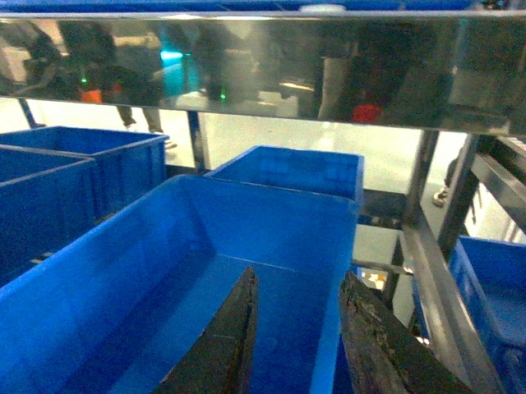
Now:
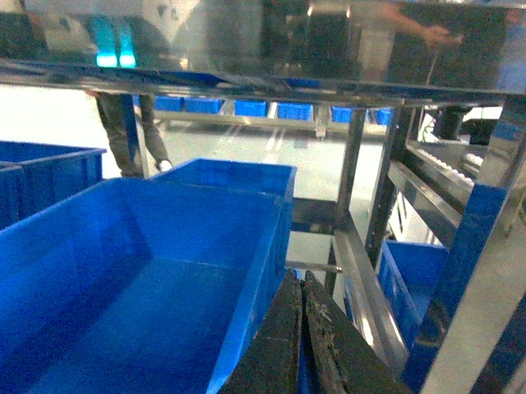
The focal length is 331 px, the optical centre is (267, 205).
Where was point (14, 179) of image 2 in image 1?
[88, 172]
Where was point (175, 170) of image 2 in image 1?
[237, 160]
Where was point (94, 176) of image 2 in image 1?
[159, 163]
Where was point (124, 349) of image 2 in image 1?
hidden
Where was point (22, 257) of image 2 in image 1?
[99, 262]
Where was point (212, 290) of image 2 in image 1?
[277, 294]
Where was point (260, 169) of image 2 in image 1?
[323, 158]
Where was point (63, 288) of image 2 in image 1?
[135, 288]
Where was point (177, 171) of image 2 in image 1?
[239, 160]
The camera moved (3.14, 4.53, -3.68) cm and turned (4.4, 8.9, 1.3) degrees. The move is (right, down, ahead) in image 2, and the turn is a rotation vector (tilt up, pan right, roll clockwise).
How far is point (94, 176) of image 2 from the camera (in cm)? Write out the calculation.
Same point in image 1: (159, 163)
Lens distortion: small
With the camera's turn undone = (159, 163) rotated by (-4.4, -8.9, -1.3) degrees = (99, 190)
Shift in y = 190 - 176 = 14 px
Pixels from centre = 190 - 205 = -15 px
Depth = (focal length * move down - pixels from centre * move ahead) / shift = (331 * 4.53 - (-15) * (-3.68)) / 14 = (1499.43 - 55.2) / 14 = 1444.23 / 14 = 103.2 cm
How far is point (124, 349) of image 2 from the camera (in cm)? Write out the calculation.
Same point in image 1: hidden, so can't triangulate
Depth: about 44.5 cm
